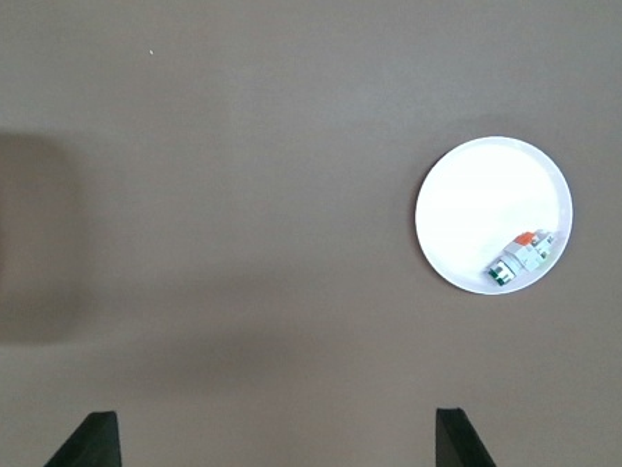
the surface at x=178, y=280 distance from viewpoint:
0.65 m
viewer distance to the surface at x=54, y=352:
0.66 m
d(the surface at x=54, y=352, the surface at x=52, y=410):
0.08 m
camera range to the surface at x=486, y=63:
0.62 m
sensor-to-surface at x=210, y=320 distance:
0.66 m
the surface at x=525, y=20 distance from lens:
0.62 m
